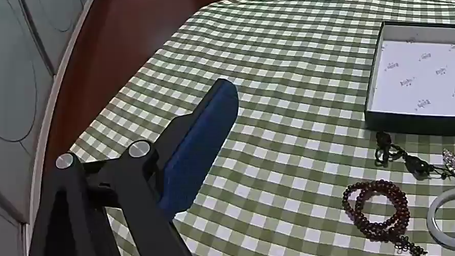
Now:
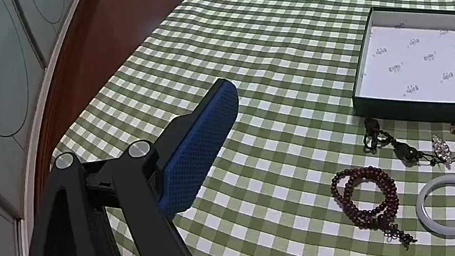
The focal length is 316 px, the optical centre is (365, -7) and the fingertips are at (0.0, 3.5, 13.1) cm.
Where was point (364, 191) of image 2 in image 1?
[375, 204]
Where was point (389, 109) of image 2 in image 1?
[401, 123]
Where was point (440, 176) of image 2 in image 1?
[451, 189]
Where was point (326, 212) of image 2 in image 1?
[337, 224]
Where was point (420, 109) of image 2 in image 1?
[432, 123]
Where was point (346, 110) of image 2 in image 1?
[358, 124]
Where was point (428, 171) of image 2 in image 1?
[438, 184]
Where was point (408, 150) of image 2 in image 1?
[419, 163]
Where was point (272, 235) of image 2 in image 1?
[283, 246]
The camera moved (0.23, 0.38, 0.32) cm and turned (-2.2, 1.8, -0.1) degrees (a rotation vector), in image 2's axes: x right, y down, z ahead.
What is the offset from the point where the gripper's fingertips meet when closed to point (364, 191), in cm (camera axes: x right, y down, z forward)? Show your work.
Same point in image 1: (375, 204)
Lens distortion: too large to triangulate
Depth ≈ 27.2 cm
Right of the camera ≈ -0.1 cm
Down from the camera ≈ 19.9 cm
Offset = (right, down, depth) - fingertips = (-0.1, 19.9, 27.2) - (0.0, 3.5, 13.1) = (-0.1, 16.4, 14.1) cm
Between the fingers? no
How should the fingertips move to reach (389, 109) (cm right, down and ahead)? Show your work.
Same point in image 1: (401, 123)
Lens distortion: small
Corrected for the turn = (401, 123) rotated by (2.2, -1.8, 0.1) degrees = (390, 109)
Shift in x = 390 - 389 = 1 px, too small to triangulate
Depth ≈ 35.0 cm
Right of the camera ≈ 2.7 cm
Down from the camera ≈ 13.5 cm
Offset = (right, down, depth) - fingertips = (2.7, 13.5, 35.0) - (0.0, 3.5, 13.1) = (2.7, 10.0, 21.9) cm
Between the fingers? no
